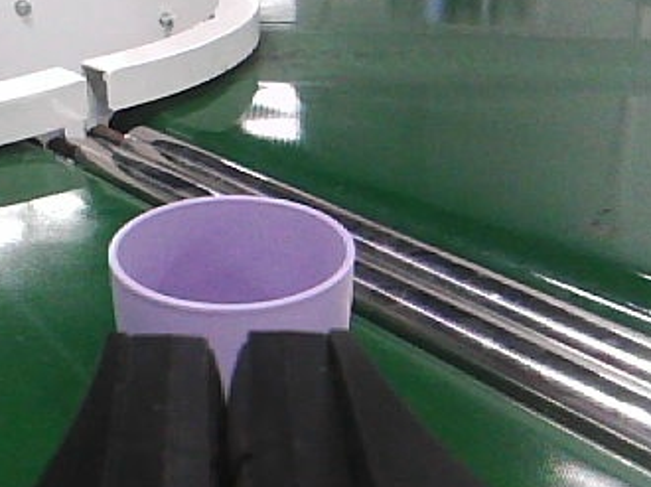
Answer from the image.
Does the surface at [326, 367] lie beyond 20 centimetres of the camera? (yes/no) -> No.
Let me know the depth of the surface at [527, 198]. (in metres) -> The surface at [527, 198] has a depth from the camera of 0.579 metres.
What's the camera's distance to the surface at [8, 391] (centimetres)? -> The surface at [8, 391] appears at a camera distance of 40.2 centimetres.
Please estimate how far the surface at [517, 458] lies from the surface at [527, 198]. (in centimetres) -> A straight line from the surface at [517, 458] to the surface at [527, 198] would be 23.2 centimetres long.
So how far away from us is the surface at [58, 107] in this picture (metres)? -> The surface at [58, 107] has a depth from the camera of 0.650 metres.
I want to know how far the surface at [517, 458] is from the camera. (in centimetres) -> The range from the camera to the surface at [517, 458] is 37.6 centimetres.
